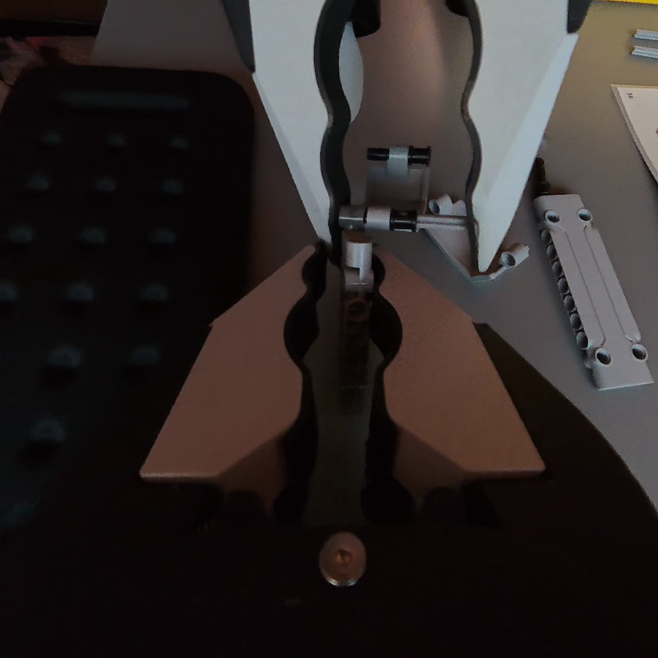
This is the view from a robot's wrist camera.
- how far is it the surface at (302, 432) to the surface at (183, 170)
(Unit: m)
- 0.122m
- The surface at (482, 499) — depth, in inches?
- 2.5in
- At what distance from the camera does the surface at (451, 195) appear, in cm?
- 18.0cm
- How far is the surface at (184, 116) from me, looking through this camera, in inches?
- 6.2in
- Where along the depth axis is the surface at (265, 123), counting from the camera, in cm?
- 18.5cm
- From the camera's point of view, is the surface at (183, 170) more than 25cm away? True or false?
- false
